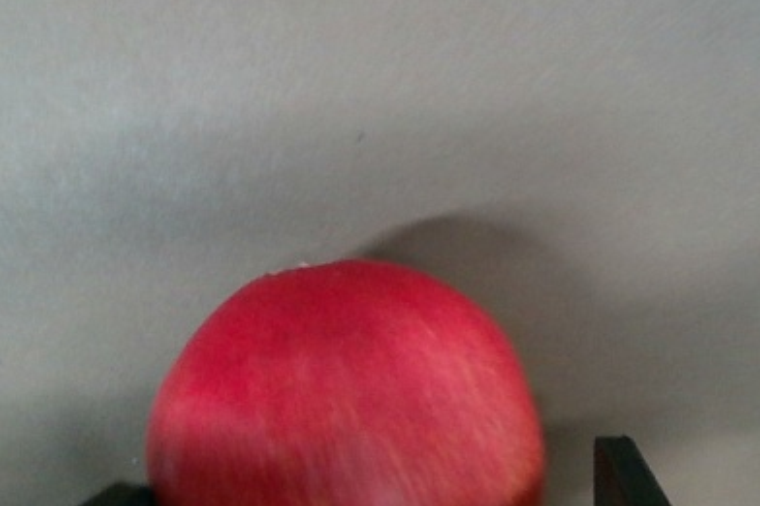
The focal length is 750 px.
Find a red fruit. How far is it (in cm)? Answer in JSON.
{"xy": [348, 448], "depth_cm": 12.5}
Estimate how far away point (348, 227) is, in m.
0.179
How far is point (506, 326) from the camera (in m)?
0.177
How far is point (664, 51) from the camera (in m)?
0.160
